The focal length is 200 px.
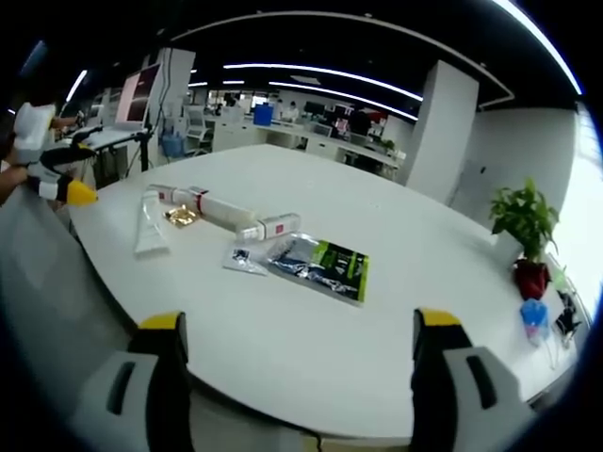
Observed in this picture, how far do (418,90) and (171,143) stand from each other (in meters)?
5.064

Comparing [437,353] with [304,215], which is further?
[304,215]

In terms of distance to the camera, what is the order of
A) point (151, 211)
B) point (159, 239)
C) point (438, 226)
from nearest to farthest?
point (159, 239), point (151, 211), point (438, 226)

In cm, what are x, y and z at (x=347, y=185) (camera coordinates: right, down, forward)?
(17.8, -14.6, 72.2)

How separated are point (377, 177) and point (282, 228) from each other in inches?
35.04

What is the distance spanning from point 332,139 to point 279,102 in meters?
3.238

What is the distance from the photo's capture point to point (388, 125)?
14.561 ft

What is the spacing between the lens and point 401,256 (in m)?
0.371

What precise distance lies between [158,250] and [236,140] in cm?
279.0

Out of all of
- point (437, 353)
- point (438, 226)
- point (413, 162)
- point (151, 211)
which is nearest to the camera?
point (437, 353)

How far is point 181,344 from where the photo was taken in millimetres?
69

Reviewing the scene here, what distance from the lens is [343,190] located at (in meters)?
0.661

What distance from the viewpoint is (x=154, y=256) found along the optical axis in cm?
23.1

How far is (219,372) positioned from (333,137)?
3859mm

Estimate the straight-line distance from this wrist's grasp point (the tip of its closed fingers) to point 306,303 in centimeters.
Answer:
11.4

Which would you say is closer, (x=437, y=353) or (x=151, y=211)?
(x=437, y=353)

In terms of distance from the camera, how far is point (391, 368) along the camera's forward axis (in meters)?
0.161

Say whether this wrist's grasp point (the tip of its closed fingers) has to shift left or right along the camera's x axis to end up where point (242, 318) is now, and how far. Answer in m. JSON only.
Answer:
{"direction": "left", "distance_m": 0.074}

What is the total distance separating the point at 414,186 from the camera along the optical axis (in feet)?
7.703

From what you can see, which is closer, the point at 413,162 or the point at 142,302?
the point at 142,302

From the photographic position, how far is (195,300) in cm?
19.6

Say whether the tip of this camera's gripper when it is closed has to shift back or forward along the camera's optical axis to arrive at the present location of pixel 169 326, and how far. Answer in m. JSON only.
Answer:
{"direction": "back", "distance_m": 0.056}

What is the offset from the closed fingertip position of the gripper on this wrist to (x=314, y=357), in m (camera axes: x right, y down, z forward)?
(0.003, 0.081, 0.042)

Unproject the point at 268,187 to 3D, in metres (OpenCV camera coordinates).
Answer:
(-0.085, -0.102, 0.538)

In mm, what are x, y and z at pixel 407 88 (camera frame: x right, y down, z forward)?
(2369, -2988, 3115)

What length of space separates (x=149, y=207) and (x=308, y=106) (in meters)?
5.543

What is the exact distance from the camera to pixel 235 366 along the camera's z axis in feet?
0.470
